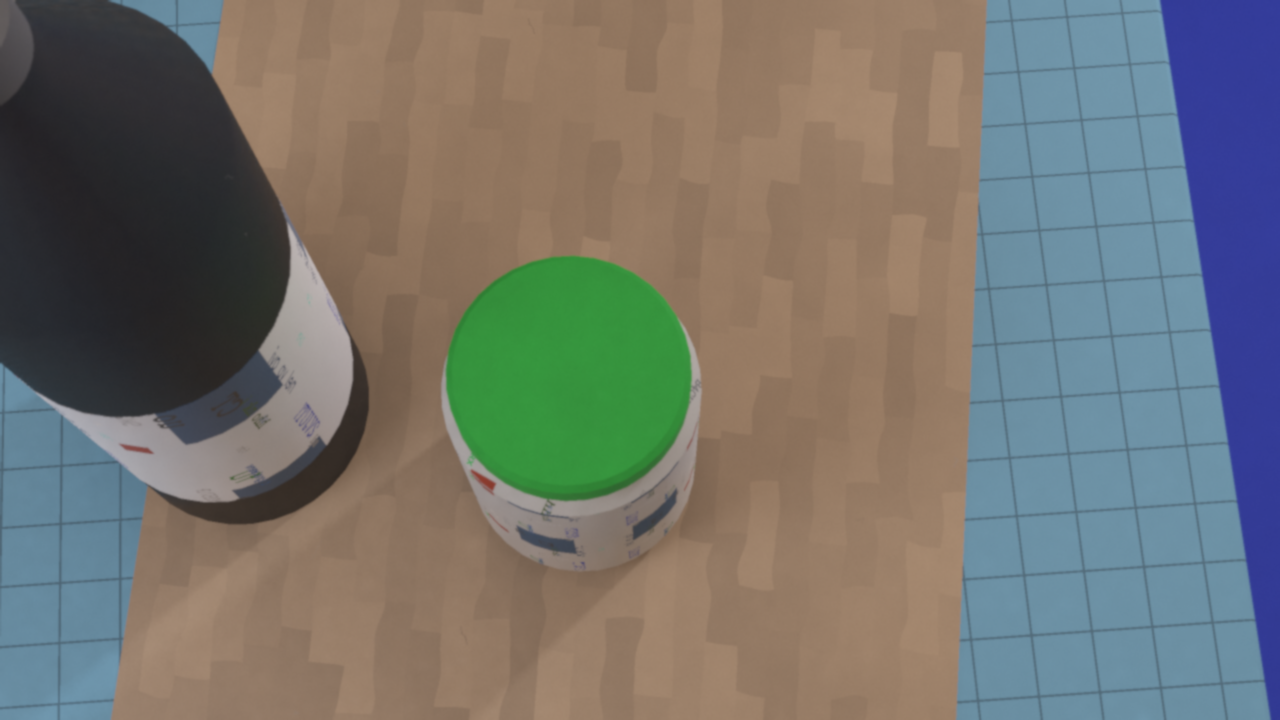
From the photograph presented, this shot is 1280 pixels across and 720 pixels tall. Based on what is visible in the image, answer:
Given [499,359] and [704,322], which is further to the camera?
[704,322]

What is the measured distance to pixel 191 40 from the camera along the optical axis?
0.734 m

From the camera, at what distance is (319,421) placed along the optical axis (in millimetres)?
628

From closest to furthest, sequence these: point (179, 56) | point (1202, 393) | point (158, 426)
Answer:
point (179, 56) → point (158, 426) → point (1202, 393)

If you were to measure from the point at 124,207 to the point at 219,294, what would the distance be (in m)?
0.051

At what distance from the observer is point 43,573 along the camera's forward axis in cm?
68.0

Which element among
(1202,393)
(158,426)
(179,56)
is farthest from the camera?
(1202,393)

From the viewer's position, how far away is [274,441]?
0.605 metres

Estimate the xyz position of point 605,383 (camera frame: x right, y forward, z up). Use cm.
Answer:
(-1.0, 56.8, -0.7)

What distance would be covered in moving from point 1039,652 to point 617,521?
6.61 inches

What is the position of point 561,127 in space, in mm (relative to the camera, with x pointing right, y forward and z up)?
(-29, 723, 86)

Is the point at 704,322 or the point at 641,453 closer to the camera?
the point at 641,453

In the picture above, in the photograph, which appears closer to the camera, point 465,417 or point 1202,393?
point 465,417

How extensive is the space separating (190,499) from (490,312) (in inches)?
5.48

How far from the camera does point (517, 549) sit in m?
0.670

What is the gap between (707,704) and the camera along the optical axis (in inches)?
26.22

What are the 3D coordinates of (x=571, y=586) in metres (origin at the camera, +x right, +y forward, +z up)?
(-0.024, 0.677, -0.078)

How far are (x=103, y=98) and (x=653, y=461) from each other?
7.89 inches

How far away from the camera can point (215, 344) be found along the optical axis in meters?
0.511

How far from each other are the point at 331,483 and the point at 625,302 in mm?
163

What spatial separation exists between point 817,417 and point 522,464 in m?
0.163

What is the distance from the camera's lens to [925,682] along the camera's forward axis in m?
0.667

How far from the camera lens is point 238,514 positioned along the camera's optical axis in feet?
2.188
